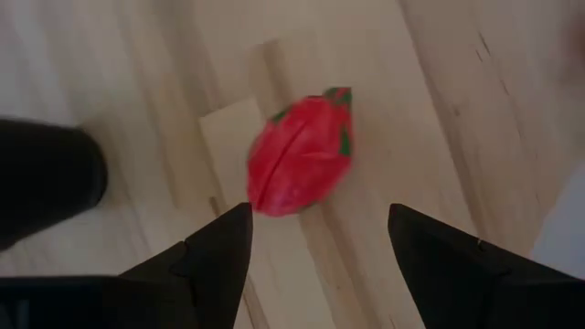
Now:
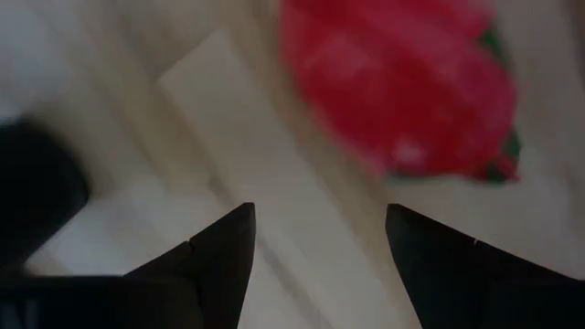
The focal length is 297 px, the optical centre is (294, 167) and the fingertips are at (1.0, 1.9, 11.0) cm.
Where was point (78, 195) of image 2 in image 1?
[95, 192]
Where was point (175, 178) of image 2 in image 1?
[184, 200]
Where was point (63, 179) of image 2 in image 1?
[92, 177]
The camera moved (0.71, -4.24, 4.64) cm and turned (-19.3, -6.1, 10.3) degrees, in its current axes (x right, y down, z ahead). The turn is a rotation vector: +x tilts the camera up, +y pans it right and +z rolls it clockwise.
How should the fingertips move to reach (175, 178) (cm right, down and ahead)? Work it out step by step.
Match in image 1: (184, 200)
Lens distortion: small
Corrected for the turn = (184, 200) rotated by (19.3, 6.1, -10.3) degrees = (216, 116)
Disparity in y = 116 - 178 = -62 px
Pixels from centre = 116 - 167 = -51 px
Depth = (focal length · move down - pixels from centre · move ahead) / disparity = (297 · (-4.24) - (-51) · 4.64) / (-62) = (-1259.28 - (-236.64)) / (-62) = -1022.64 / (-62) = 16.5 cm
Right of the camera = (x - centre x) · depth / focal length = (175 - 294) · 16.5 / 297 = -6.6 cm
Down from the camera = (y - centre y) · depth / focal length = (178 - 167) · 16.5 / 297 = 0.6 cm
From the fingertips = (right, down, depth) - fingertips = (-6.6, 0.6, 16.5) - (1.0, 1.9, 11.0) = (-7.6, -1.3, 5.5) cm
Between the fingers? no
